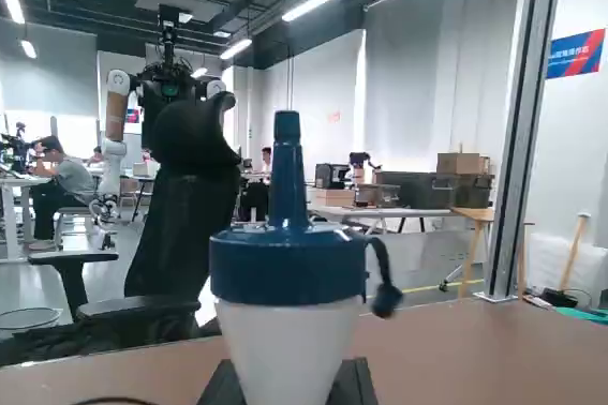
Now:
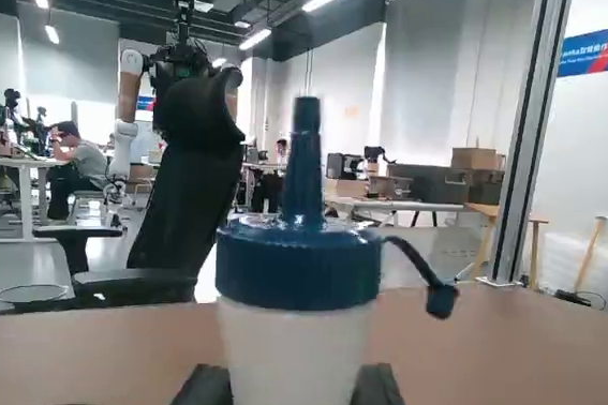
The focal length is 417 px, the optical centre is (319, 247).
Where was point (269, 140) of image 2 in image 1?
[253, 148]
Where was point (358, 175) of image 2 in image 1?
[346, 184]
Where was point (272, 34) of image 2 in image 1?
[253, 44]
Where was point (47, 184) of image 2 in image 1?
[30, 201]
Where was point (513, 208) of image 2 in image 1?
[507, 226]
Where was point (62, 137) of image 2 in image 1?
[45, 153]
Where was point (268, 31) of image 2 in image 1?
[249, 41]
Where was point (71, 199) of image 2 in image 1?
[55, 216]
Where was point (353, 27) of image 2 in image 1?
[333, 34]
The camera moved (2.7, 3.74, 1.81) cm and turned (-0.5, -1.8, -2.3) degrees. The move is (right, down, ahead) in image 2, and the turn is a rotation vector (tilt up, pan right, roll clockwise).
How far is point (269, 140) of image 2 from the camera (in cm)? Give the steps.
In image 1: (253, 148)
Lens distortion: small
Without the rotation = (253, 148) rotated by (0.5, 1.8, 2.3) degrees = (270, 142)
Disparity in y = 142 - 140 = 2 px, too small to triangulate
Depth ≈ 650.5 cm
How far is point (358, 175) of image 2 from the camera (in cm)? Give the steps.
In image 1: (346, 184)
Lens distortion: small
Without the rotation = (346, 184) rotated by (0.5, 1.8, 2.3) degrees = (362, 182)
Disparity in y = 182 - 175 = 7 px, too small to triangulate
Depth ≈ 257.0 cm
